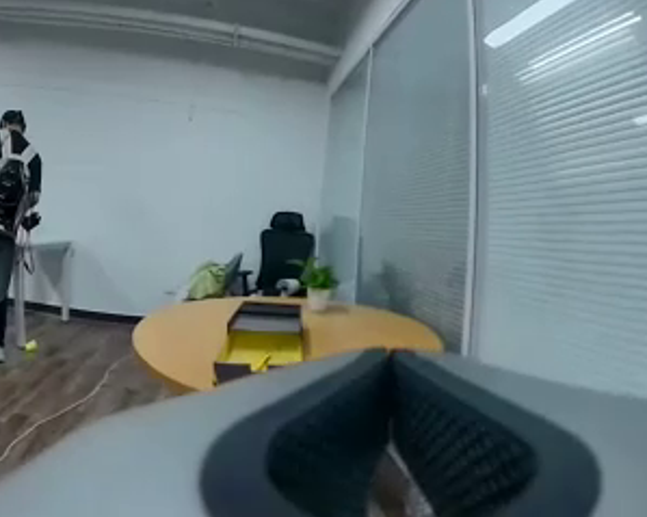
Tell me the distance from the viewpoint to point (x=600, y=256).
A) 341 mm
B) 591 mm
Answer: B)
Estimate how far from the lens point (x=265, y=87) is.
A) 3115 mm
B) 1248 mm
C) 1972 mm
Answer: A)
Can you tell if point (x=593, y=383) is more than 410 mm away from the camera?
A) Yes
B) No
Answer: A)
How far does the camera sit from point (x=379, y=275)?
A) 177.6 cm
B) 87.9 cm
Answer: A)
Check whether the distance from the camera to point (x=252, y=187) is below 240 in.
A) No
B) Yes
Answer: B)
